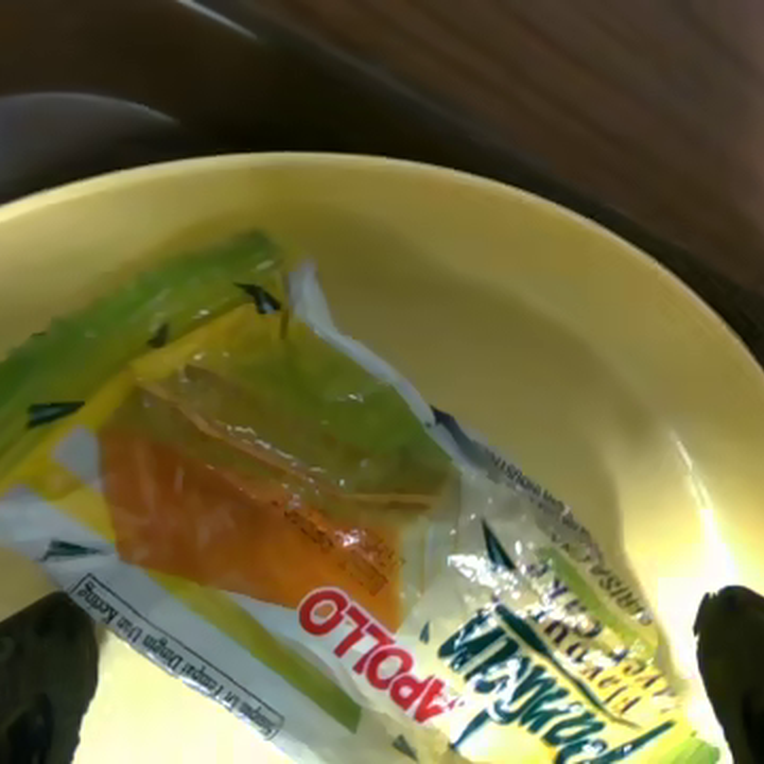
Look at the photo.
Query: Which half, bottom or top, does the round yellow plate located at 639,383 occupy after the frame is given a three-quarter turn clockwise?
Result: top
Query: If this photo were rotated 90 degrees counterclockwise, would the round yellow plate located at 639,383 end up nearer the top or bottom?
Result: top
